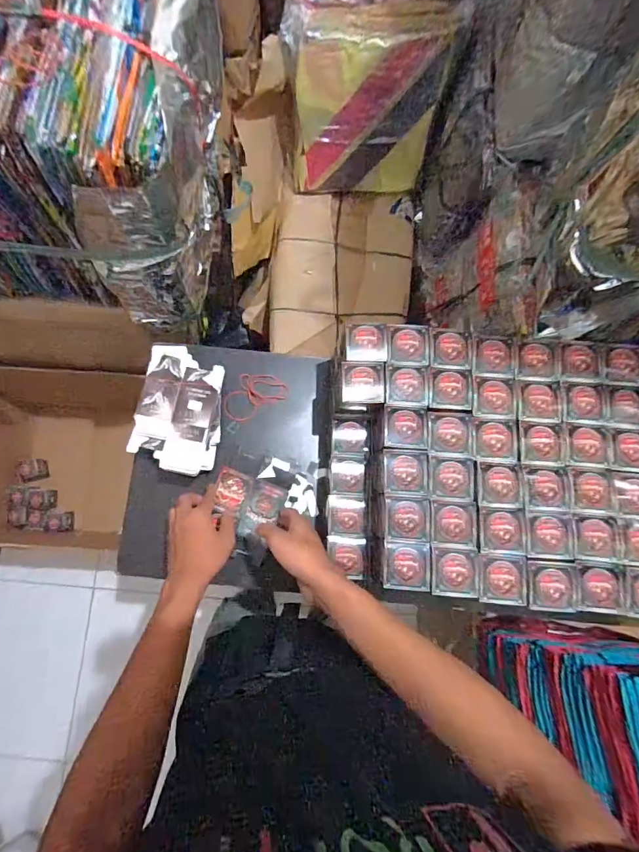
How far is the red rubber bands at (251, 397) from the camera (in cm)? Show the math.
Edges: (224, 412), (285, 383)
Physical span ≈ 11.5 cm
Span in the image = √((285 − 224)² + (412 − 383)²) = 68 px
Focal length ≈ 400 px
Distance from the camera = focal length × physical span / span in the image = 400 × 11.5 / 68 = 67.6 cm
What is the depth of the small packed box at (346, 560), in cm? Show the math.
Edges: (354, 538), (354, 580)
Physical span ≈ 6.2 cm
Span in the image = 580 − 538 = 42 px
Distance from the camera = focal length × physical span / span in the image = 400 × 6.2 / 42 = 59.0 cm
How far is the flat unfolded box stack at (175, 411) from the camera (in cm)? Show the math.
Edges: (187, 348), (159, 467)
Physical span ≈ 19.6 cm
Span in the image = √((187 − 159)² + (467 − 348)²) = 122 px
Distance from the camera = focal length × physical span / span in the image = 400 × 19.6 / 122 = 64.3 cm
